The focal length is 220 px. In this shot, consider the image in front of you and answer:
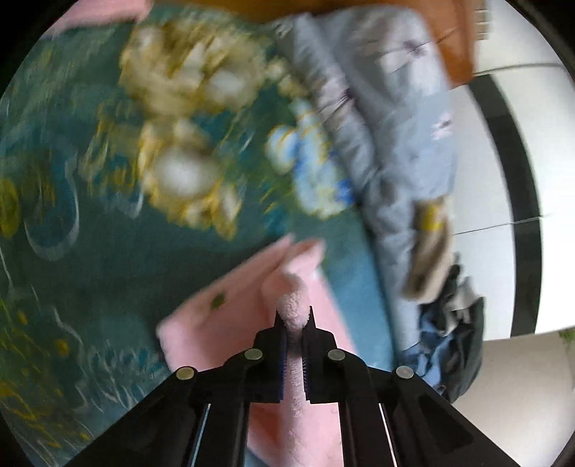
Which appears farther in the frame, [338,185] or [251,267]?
[338,185]

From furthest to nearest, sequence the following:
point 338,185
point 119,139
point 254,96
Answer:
point 338,185 → point 254,96 → point 119,139

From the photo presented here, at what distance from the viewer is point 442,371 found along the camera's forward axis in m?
0.40

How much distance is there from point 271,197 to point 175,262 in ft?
0.42

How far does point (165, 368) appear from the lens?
13.9 centimetres

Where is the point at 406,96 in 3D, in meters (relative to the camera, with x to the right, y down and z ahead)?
(0.191, -0.261, 0.265)

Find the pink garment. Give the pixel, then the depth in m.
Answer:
(230, 319), 0.169 m

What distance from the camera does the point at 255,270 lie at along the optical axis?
19.7 centimetres

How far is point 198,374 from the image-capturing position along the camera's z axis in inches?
2.64

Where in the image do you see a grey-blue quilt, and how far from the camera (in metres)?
[406,119], 0.295 metres

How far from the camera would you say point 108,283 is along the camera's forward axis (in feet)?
0.40

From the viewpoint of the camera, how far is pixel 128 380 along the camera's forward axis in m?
0.12

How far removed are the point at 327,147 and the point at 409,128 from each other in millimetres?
157

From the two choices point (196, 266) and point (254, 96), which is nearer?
point (196, 266)

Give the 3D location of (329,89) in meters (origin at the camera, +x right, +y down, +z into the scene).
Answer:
(0.062, -0.274, 0.295)

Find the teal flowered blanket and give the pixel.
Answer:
[72,223]

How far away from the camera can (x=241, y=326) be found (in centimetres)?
17.1

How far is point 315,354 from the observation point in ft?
0.27

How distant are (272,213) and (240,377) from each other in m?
0.19

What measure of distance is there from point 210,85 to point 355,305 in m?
0.36
